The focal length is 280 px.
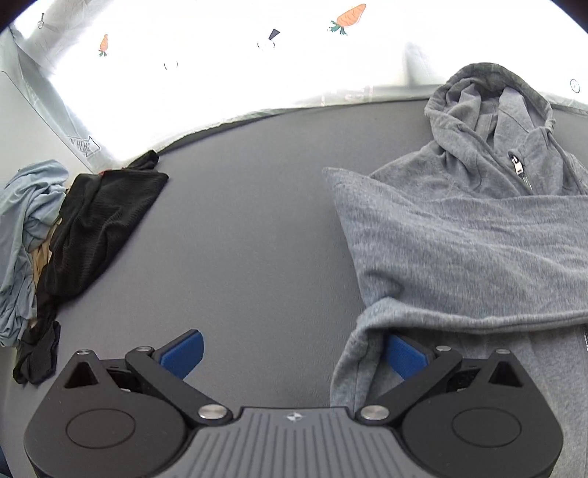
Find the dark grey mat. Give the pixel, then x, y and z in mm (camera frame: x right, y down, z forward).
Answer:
(239, 228), at (-56, -40, 280)

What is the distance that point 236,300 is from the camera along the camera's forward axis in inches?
8.79

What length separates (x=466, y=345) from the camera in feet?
0.432

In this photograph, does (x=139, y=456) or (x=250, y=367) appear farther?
(x=250, y=367)

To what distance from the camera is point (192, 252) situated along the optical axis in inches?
11.21

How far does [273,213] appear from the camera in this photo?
0.908 feet

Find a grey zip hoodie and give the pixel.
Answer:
(459,235)

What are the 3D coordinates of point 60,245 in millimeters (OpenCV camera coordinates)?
(-360, -35, 311)

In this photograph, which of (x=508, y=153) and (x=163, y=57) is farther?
(x=163, y=57)

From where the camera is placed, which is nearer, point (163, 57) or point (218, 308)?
point (218, 308)

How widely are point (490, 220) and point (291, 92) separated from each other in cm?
38.1

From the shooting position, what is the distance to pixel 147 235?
34.7 cm

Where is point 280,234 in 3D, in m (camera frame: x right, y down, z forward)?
(-0.011, -0.030, 0.253)

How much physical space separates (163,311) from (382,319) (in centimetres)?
20.9

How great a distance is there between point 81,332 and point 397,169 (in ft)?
1.401

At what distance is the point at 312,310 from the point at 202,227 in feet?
0.593

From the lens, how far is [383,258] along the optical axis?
0.478 feet

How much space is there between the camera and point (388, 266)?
5.61 inches

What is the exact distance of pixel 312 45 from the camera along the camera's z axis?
1.064 feet
